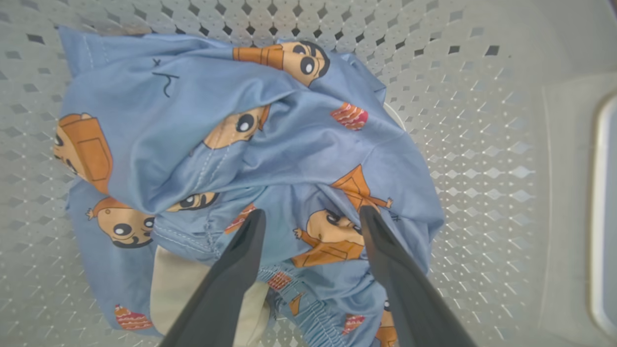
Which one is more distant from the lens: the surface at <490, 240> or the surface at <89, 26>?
surface at <490, 240>
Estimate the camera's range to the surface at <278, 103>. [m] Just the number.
0.116
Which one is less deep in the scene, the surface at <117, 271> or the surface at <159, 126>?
surface at <159, 126>
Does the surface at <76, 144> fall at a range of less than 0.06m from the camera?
No.
